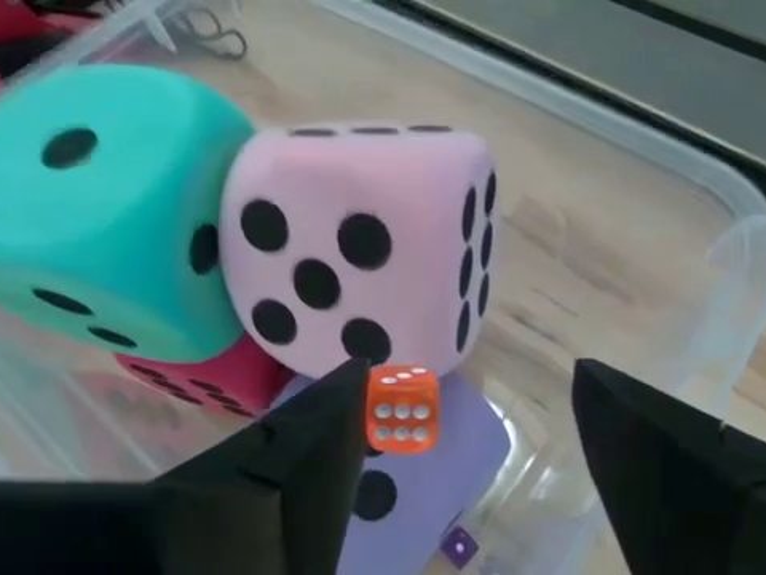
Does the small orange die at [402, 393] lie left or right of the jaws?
My answer: left.
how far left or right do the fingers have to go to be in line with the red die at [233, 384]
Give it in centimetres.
Around 9.1 cm left.
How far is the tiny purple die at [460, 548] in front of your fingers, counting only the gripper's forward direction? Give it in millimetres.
About 87 mm, forward only.
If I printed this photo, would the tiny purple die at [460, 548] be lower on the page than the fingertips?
Yes.
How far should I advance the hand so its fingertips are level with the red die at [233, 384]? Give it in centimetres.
Roughly 9.5 cm.
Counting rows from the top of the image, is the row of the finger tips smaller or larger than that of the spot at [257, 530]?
The row number is smaller for the finger tips.
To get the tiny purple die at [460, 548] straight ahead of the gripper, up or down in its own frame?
You'd move down.
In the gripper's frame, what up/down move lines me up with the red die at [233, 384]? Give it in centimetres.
Go 5.9 cm down.
